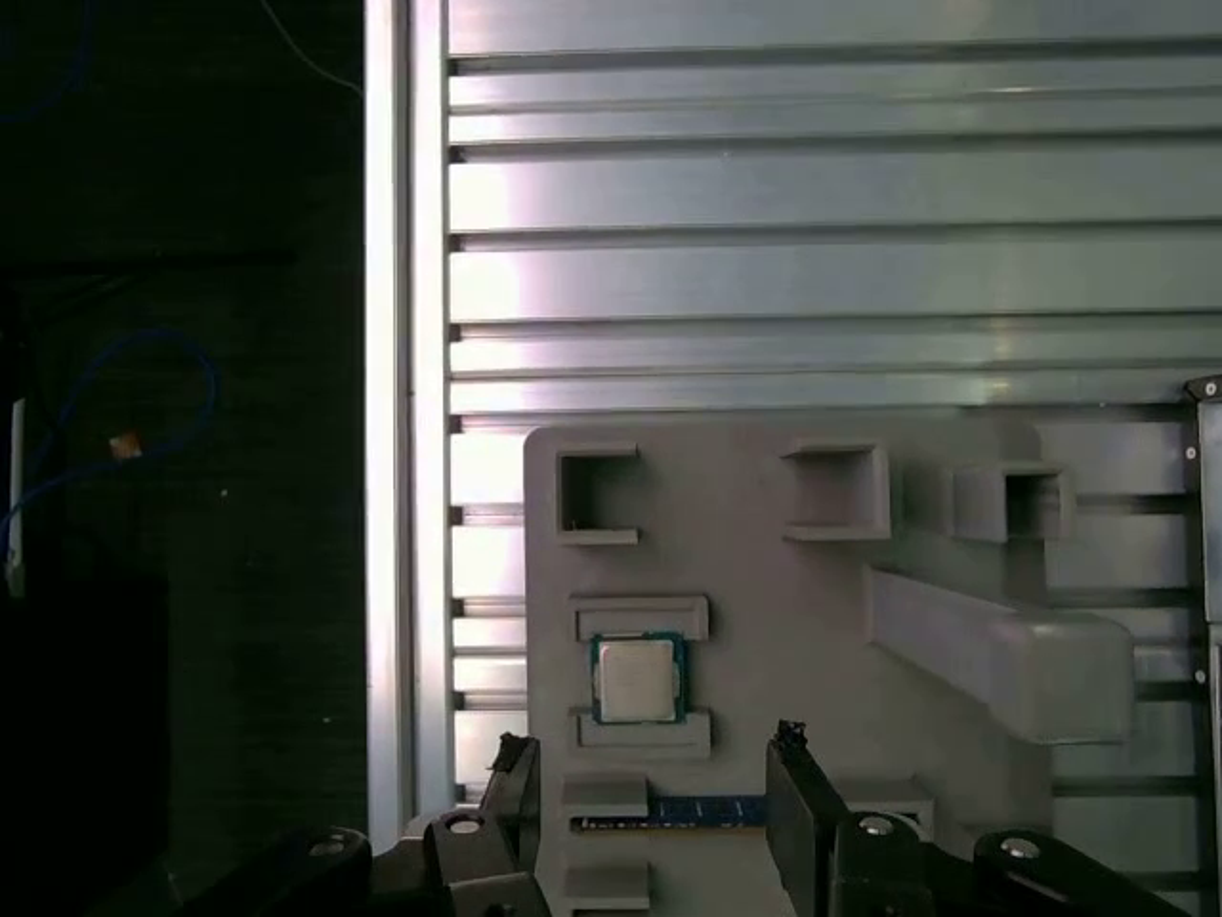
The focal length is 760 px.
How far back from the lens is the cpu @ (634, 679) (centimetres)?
Depth: 30.5 cm.
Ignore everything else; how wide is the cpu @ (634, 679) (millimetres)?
That'd be about 37 mm.
